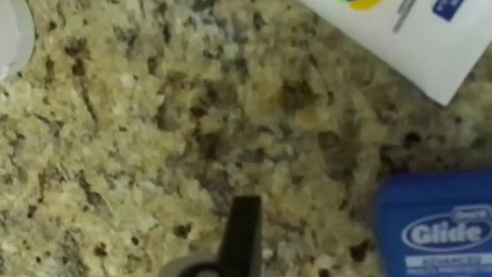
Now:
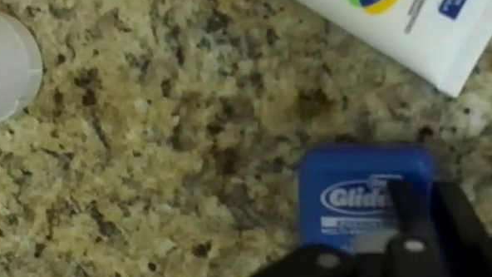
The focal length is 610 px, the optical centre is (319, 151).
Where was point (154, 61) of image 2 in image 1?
[141, 36]
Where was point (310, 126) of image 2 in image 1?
[293, 119]
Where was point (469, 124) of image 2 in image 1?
[459, 134]
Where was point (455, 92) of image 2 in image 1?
[444, 100]
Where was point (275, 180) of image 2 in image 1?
[256, 171]
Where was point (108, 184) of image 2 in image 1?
[95, 155]
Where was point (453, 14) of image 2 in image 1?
[448, 15]
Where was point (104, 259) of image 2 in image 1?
[90, 227]
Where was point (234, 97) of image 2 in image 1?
[218, 81]
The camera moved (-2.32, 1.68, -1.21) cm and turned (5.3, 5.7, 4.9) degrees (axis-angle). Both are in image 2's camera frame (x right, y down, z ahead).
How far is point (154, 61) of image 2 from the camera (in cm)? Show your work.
Match in image 1: (141, 36)
Lens distortion: small
With the camera's turn undone = (141, 36) rotated by (-5.3, -5.7, -4.9) degrees = (69, 109)
Parallax in x = 69 − 154 = -85 px
Pixels from centre = 69 − 319 = -250 px
Depth = (focal length × move right − pixels from centre × move ahead) / parallax = (610 × (-2.32) − (-250) × (-1.21)) / (-85) = (-1415.2 − 302.5) / (-85) = -1717.7 / (-85) = 20.2 cm
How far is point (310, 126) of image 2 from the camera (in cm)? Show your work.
Match in image 1: (293, 119)
Lens distortion: small
With the camera's turn undone = (293, 119) rotated by (-5.3, -5.7, -4.9) degrees = (232, 180)
Parallax in x = 232 − 310 = -78 px
Pixels from centre = 232 − 319 = -87 px
Depth = (focal length × move right − pixels from centre × move ahead) / parallax = (610 × (-2.32) − (-87) × (-1.21)) / (-78) = (-1415.2 − 105.27) / (-78) = -1520.47 / (-78) = 19.5 cm
